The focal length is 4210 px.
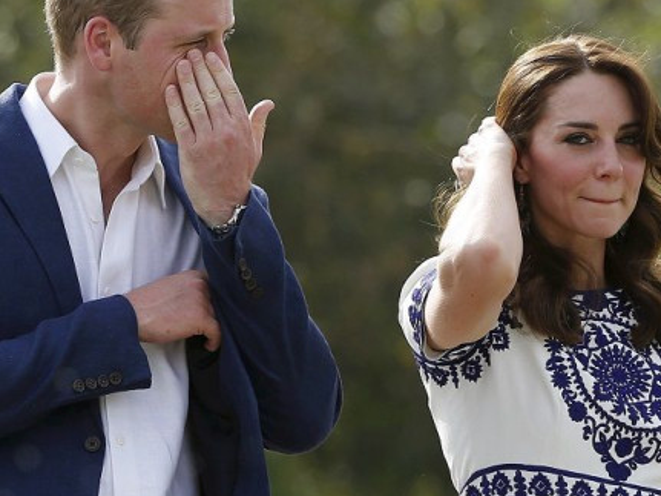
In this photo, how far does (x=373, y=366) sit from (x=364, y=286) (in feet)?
4.53

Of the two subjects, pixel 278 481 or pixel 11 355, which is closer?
pixel 11 355

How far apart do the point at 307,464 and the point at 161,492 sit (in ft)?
76.8

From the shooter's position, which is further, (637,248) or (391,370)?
(391,370)

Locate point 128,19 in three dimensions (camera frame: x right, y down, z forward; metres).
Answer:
(-0.39, -0.44, 8.08)

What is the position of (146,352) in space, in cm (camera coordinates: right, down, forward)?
(-35, 20, 811)

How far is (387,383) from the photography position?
31.9 metres

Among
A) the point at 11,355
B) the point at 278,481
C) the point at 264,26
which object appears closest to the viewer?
the point at 11,355

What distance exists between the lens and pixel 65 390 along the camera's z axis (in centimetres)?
771

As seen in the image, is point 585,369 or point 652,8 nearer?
point 585,369

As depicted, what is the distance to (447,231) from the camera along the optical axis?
27.0 feet

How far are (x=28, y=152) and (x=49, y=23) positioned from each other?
1.09ft

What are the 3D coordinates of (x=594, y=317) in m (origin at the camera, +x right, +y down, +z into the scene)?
(0.53, 0.14, 8.53)

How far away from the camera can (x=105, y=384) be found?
25.4 ft

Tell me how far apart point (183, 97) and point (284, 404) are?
68cm

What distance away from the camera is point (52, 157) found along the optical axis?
26.9 feet

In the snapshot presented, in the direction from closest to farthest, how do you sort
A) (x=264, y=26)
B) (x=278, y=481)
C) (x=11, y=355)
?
(x=11, y=355) → (x=278, y=481) → (x=264, y=26)

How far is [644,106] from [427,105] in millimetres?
22597

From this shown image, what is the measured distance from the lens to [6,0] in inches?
1150

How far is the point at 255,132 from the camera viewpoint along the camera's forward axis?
26.5 feet

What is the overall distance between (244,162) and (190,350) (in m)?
0.45

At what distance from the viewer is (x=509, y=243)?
7894 mm

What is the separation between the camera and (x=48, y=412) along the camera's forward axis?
306 inches
